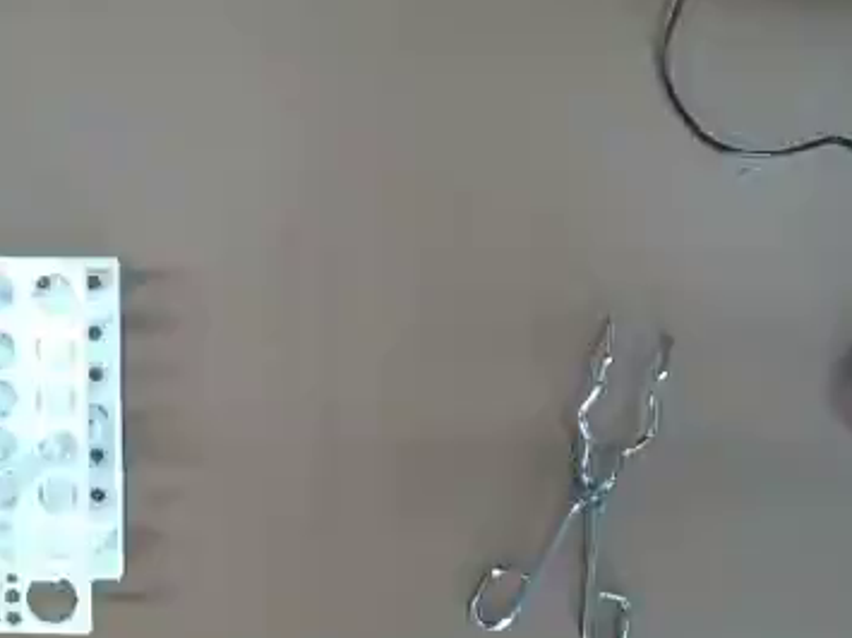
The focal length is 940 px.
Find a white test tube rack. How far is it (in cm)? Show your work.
Position in the image: (37, 444)
Endpoints: (36, 256), (41, 633)
Span in pixels = sqrt((41 - 36)**2 + (633 - 256)**2) = 377 px
Real span ~ 22.4 cm
Depth = focal length * real span / span in pixels = 940 * 22.4 / 377 = 55.9 cm
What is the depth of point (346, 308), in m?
0.619
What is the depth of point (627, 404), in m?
0.626
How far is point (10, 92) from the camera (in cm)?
60.2
